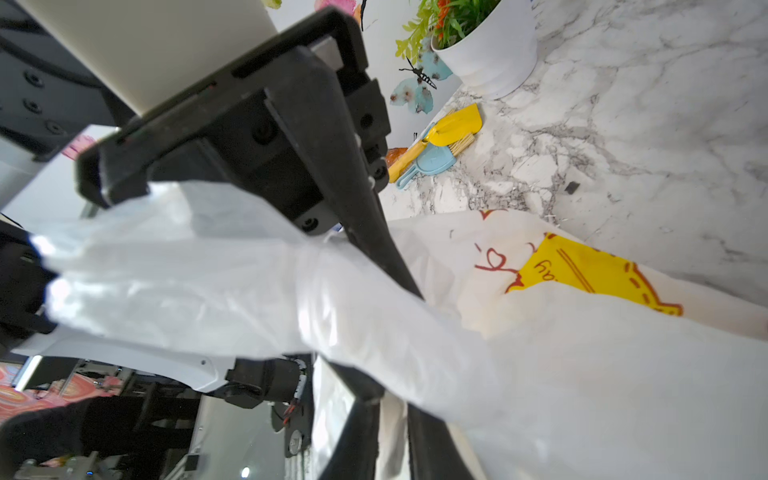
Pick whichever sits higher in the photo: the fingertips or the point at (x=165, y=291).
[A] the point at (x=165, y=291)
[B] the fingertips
[A]
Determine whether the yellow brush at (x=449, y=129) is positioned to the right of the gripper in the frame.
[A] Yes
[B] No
[A]
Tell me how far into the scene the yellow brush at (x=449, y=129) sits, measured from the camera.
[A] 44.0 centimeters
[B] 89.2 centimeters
[A]
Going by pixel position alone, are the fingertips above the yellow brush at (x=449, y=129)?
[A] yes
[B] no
[B]
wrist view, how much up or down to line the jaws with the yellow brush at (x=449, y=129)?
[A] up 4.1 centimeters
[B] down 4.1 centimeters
[A]
